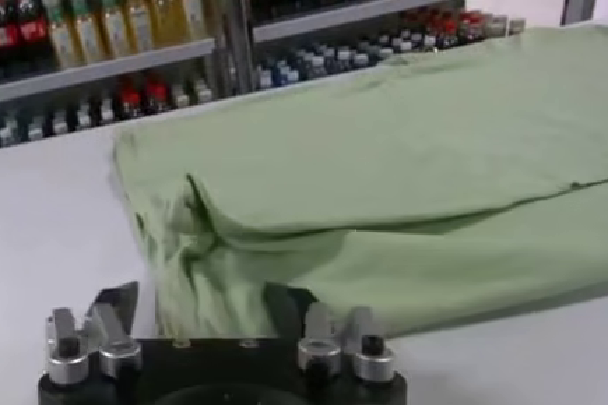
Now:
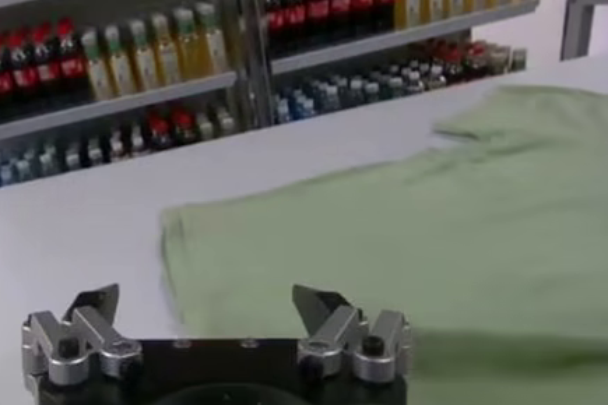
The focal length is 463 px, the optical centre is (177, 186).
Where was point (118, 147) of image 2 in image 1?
[85, 120]
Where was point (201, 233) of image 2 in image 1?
[154, 233]
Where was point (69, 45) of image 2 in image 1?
[28, 6]
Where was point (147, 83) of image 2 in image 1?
[117, 49]
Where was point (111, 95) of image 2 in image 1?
[77, 63]
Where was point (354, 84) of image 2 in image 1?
[342, 55]
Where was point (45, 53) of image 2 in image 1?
[1, 15]
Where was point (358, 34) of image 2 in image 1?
out of view
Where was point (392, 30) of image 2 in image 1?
out of view
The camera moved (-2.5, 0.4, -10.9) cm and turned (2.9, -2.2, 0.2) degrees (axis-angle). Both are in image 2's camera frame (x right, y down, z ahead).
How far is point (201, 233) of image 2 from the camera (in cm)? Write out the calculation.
Same point in image 1: (154, 233)
Lens distortion: small
Without the rotation = (154, 233) rotated by (-2.9, 2.2, -0.2) degrees = (172, 257)
Disparity in x = 172 - 201 = -29 px
Pixels from centre = 172 - 177 = -5 px
Depth = (focal length × move right - pixels from centre × move ahead) / disparity = (463 × (-2.5) - (-5) × (-10.9)) / (-29) = (-1157.5 - 54.5) / (-29) = -1212 / (-29) = 41.8 cm
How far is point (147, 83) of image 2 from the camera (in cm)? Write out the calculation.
Same point in image 1: (117, 49)
Lens distortion: small
Without the rotation = (117, 49) rotated by (-2.9, 2.2, -0.2) degrees = (135, 75)
Disparity in x = 135 - 147 = -12 px
Pixels from centre = 135 - 177 = -42 px
Depth = (focal length × move right - pixels from centre × move ahead) / disparity = (463 × (-2.5) - (-42) × (-10.9)) / (-12) = (-1157.5 - 457.8) / (-12) = -1615.3 / (-12) = 134.6 cm
